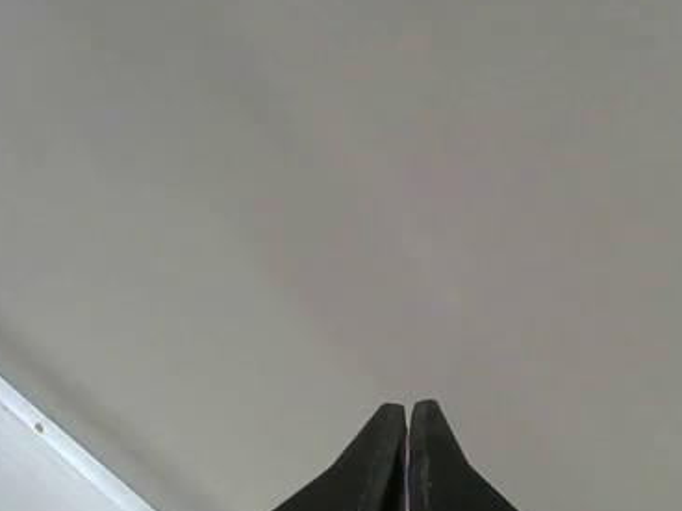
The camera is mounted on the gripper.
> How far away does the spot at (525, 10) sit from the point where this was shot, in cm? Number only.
30.8
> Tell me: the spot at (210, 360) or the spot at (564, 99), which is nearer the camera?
spot at (564, 99)
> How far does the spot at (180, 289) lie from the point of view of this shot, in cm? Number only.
44.7
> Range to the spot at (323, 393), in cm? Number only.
46.5
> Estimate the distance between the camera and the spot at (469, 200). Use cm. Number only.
36.3
